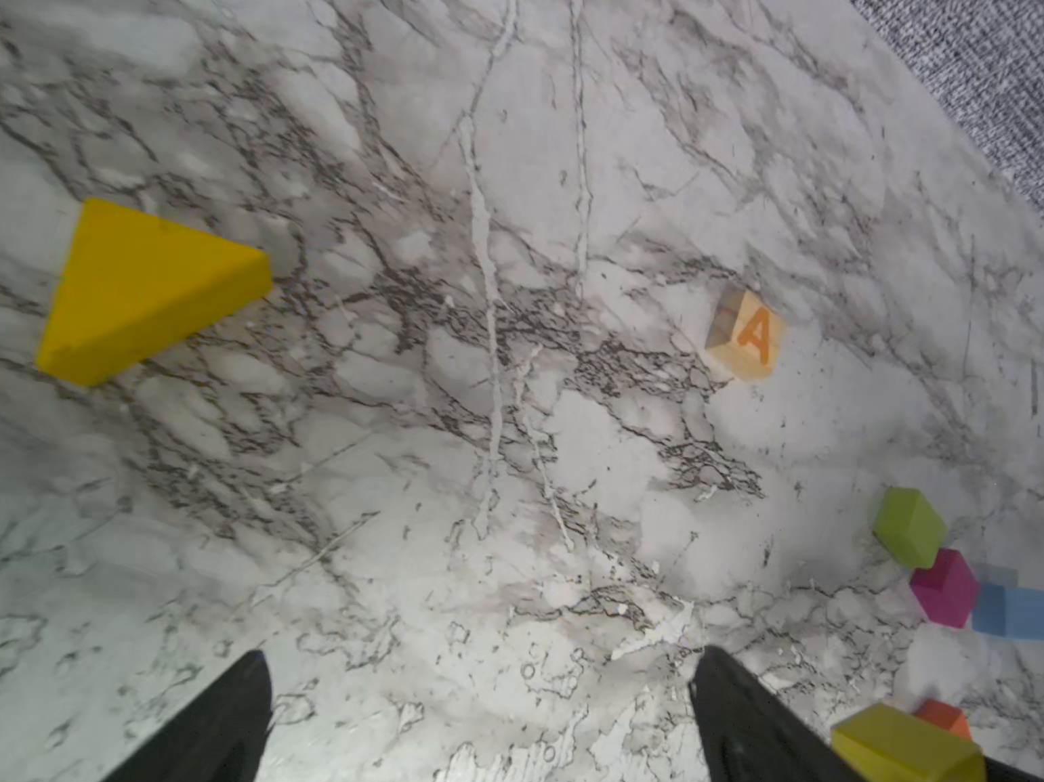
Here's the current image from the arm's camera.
Q1. Does a rightward nudge carry the magenta cube seen at <946, 588> away from the centre or toward the centre of the image?
A1. away from the centre

Q2. If the yellow cube seen at <905, 754> were picked up and set down right beside the magenta cube seen at <946, 588>, would it have moved mostly away from the camera or toward the camera?
A2. away from the camera

Q3. In a coordinate system for this image where y increases upward, would the yellow cube seen at <905, 754> get a lower y value than the magenta cube seen at <946, 588>?
A3. yes

Q4. Does the magenta cube seen at <946, 588> fall short of being as far from the camera as the yellow cube seen at <905, 754>?
A4. no

